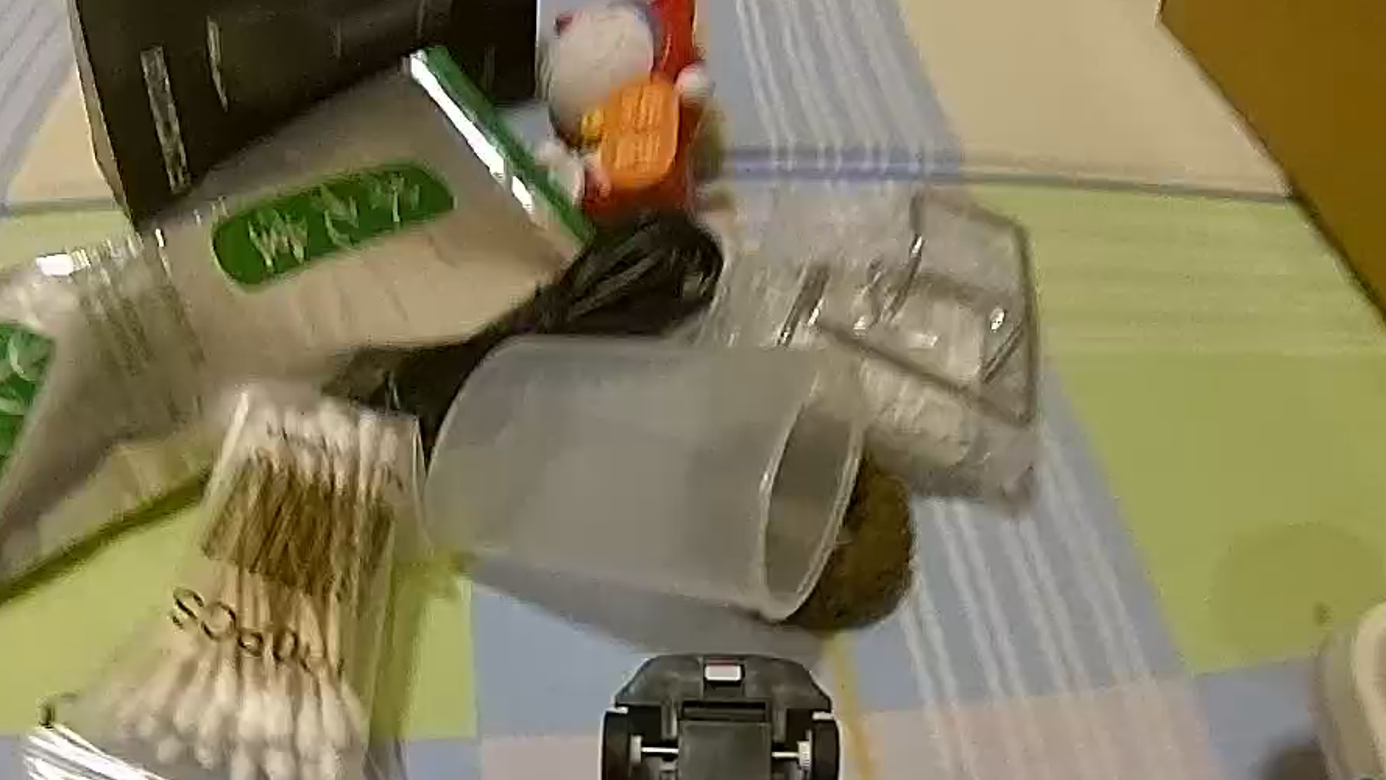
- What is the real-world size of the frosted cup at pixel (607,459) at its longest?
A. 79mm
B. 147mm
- A.
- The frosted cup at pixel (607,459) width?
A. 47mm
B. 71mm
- A.
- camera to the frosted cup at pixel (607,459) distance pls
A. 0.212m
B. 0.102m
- A.
